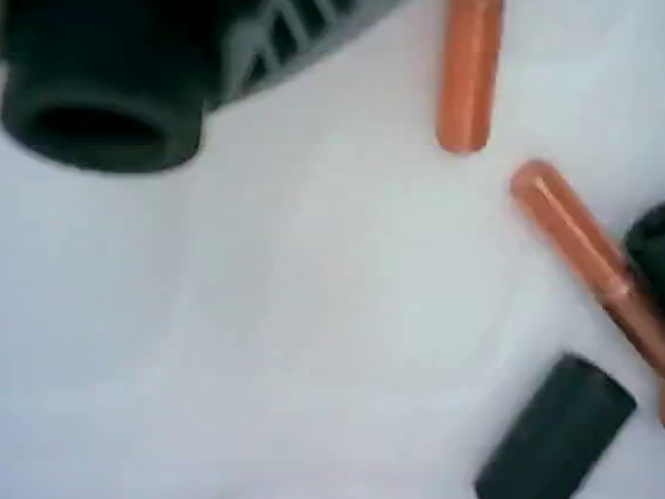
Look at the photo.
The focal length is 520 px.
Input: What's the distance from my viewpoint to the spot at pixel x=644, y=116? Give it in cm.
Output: approximately 26.8cm
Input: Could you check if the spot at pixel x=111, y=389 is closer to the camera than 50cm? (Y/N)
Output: Y
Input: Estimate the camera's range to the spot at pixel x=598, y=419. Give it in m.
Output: approximately 0.260m
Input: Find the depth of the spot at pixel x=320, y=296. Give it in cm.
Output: approximately 28.6cm
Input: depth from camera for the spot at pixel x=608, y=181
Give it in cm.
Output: approximately 27.3cm
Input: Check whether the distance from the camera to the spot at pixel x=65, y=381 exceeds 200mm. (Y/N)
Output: Y
